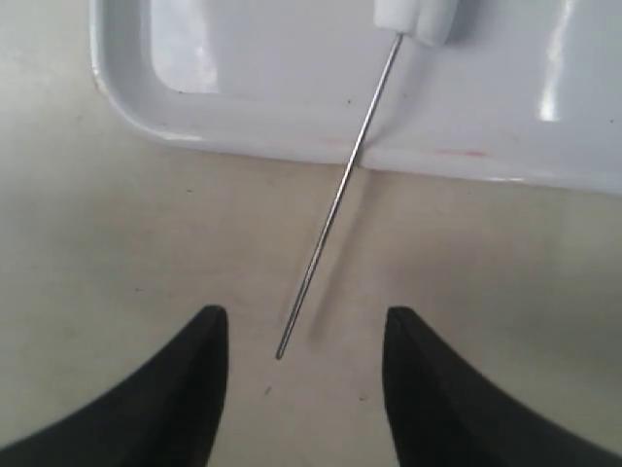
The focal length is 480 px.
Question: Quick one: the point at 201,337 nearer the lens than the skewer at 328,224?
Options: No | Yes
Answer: Yes

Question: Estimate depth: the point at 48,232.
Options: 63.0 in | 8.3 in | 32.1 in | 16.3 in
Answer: 8.3 in

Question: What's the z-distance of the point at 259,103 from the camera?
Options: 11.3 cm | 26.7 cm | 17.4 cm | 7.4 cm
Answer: 17.4 cm

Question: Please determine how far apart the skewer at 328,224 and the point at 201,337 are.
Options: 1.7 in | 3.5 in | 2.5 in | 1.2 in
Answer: 3.5 in

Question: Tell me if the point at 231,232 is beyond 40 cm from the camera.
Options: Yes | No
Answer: No

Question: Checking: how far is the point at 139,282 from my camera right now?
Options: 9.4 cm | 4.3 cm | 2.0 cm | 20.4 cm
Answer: 20.4 cm

